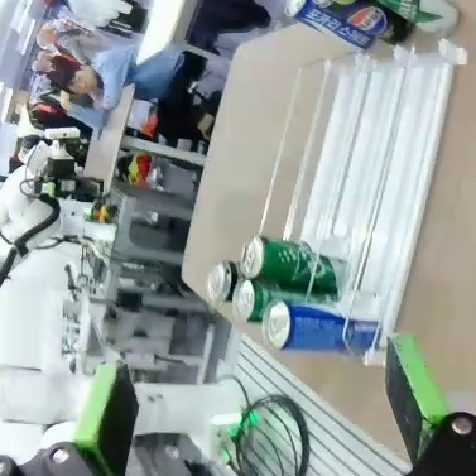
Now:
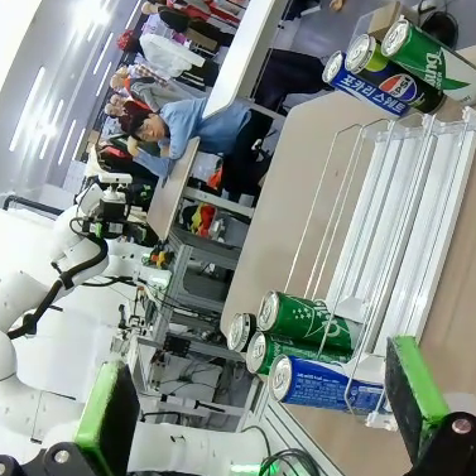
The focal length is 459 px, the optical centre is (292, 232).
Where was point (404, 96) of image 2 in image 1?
[374, 29]
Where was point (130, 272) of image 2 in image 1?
[74, 230]
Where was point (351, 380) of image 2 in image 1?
[348, 321]
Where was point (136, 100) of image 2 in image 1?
[64, 54]
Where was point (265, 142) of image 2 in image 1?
[202, 83]
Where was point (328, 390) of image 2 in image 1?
[327, 332]
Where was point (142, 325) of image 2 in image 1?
[90, 283]
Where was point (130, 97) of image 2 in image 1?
[57, 52]
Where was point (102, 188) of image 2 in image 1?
[48, 145]
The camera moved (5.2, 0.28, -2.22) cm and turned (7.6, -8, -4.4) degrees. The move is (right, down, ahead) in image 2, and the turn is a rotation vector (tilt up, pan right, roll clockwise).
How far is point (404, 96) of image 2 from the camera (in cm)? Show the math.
Same point in image 1: (374, 29)
Lens distortion: too large to triangulate
Estimated depth ~ 58.3 cm
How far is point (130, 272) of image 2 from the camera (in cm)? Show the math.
Same point in image 1: (74, 230)
Lens distortion: too large to triangulate
Estimated depth ~ 289.8 cm
